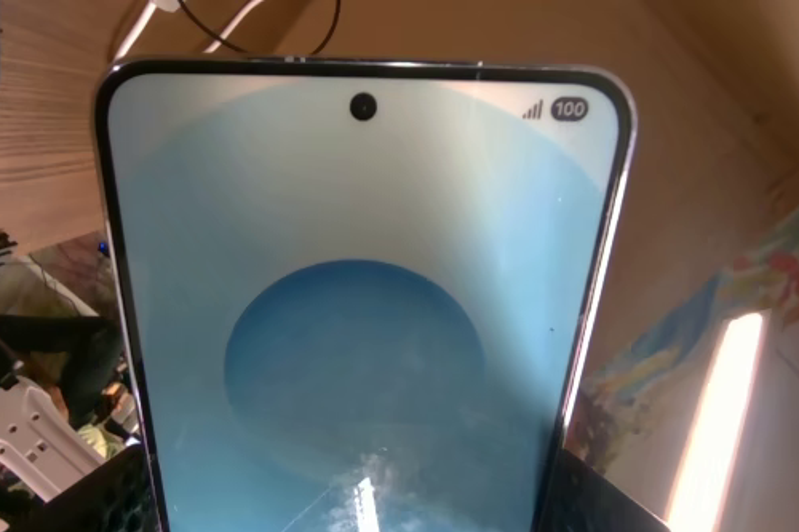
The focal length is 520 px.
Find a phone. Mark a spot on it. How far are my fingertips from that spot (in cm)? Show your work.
Where the fingertips would meet: at (345, 472), depth ≈ 9.5 cm
Phone: at (361, 206), depth ≈ 7.2 cm
Forward = object depth − fingertip depth = 7.2 − 9.5 = -2.3 cm
Right of the fingertips ≈ 0.2 cm
Down from the fingertips ≈ -4.5 cm
Straight-line distance = √(forward² + right² + down²) = √((-2.3)² + 0.2² + (-4.5)²) = 5.1 cm
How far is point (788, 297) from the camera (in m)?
2.159
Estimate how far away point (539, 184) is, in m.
0.070
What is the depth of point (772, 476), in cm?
197.4
